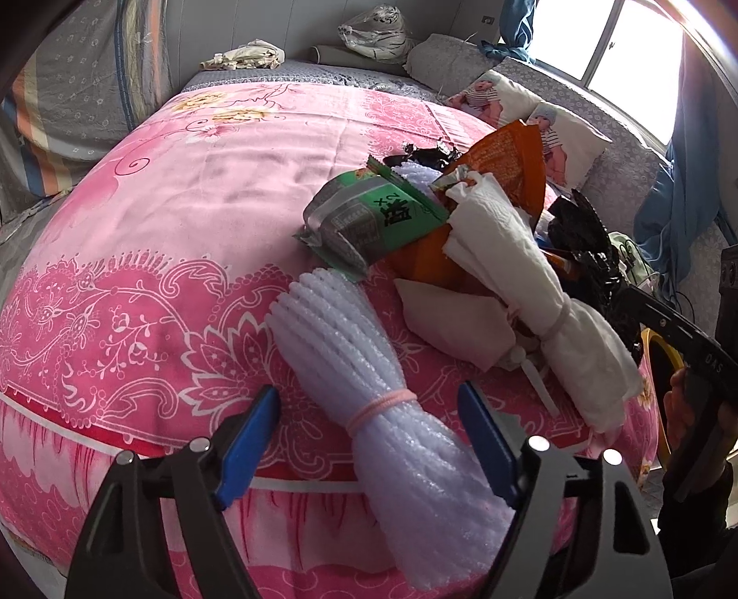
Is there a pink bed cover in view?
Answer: yes
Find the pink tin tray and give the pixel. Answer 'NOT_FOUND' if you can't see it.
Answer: NOT_FOUND
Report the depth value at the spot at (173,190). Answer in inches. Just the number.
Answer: 8
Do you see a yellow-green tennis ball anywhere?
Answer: no
